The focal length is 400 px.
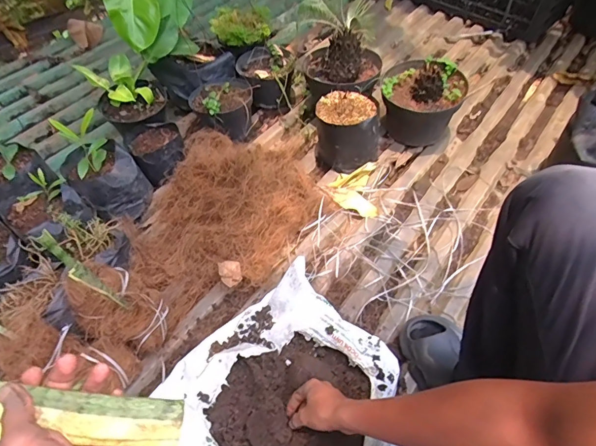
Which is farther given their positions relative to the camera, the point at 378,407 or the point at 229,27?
the point at 229,27

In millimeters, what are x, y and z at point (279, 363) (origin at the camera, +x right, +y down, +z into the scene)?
(-34, 255, 721)

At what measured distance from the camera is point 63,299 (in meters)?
0.724

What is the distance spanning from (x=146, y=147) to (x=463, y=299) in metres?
0.805

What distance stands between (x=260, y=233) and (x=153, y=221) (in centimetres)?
29.4

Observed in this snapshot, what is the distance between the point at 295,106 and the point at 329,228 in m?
0.445

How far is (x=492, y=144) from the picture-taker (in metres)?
1.068

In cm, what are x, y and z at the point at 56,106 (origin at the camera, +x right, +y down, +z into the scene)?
(-75.6, -36.8, 124.2)

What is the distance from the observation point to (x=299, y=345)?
74.2cm

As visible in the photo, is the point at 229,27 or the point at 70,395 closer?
the point at 70,395

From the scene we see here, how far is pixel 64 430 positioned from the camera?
275 millimetres

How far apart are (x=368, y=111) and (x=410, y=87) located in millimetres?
137

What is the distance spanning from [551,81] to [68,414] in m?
1.446

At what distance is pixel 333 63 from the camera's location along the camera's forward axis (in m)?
1.016

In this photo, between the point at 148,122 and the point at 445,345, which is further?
the point at 148,122

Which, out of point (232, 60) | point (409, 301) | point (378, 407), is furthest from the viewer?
point (232, 60)

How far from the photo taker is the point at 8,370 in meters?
0.623

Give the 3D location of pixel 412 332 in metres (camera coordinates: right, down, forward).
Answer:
(0.211, 0.201, 0.728)

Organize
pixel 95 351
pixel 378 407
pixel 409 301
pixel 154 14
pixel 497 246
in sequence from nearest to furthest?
1. pixel 497 246
2. pixel 378 407
3. pixel 95 351
4. pixel 409 301
5. pixel 154 14

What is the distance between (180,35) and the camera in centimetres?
97.7

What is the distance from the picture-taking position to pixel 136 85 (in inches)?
41.44

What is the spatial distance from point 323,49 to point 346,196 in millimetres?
511

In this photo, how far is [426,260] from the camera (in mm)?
858
